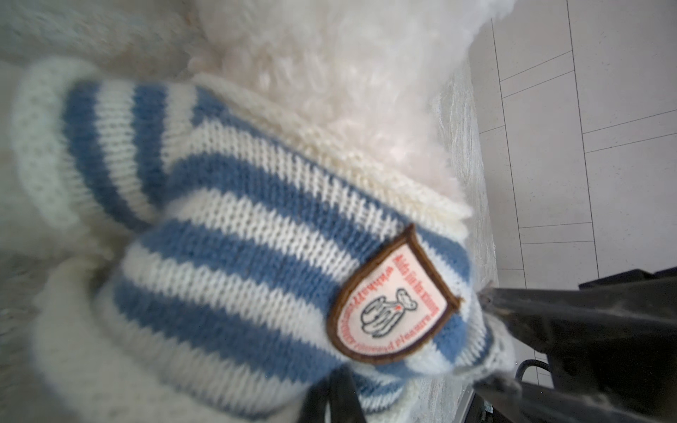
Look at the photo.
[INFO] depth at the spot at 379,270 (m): 0.062
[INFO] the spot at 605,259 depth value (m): 0.495
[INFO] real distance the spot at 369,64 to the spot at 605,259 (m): 0.731
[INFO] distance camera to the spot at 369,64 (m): 0.056
